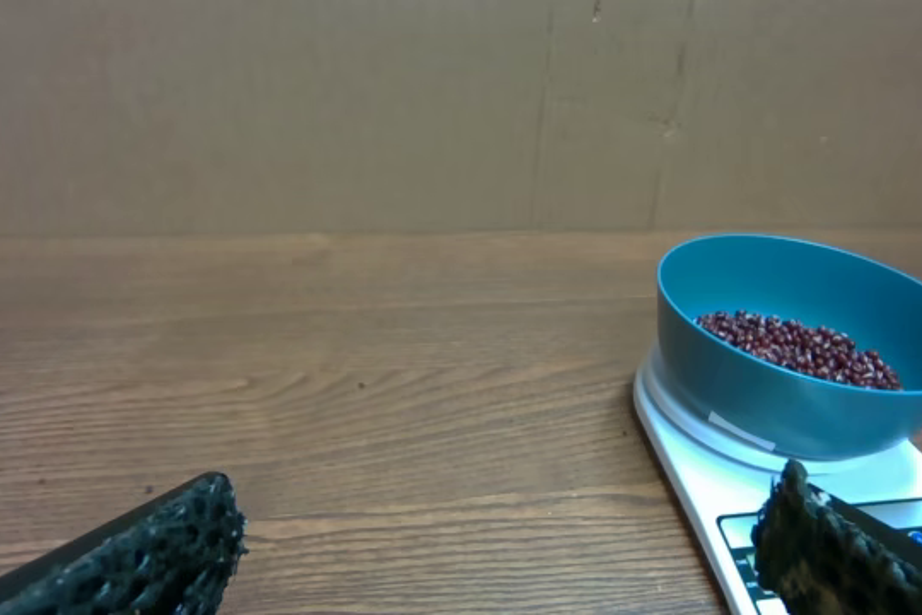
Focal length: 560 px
does the tool need to go right to center on the bowl at (815, 419)
Options: Yes | No
Yes
How far should you strafe to line up with the white scale at (892, 484)?
Options: left: 0.208 meters | right: 0.208 meters
right: 0.208 meters
Measured only along the gripper's pointing direction, how far away from the fingertips is the white scale at (892, 484)?
Options: 0.158 meters | 0.334 meters
0.158 meters
Estimate how much forward motion is left before the fingertips come level with the bowl at (815, 419).
Options: 0.288 meters | 0.138 meters | 0.095 meters | 0.199 meters
0.138 meters
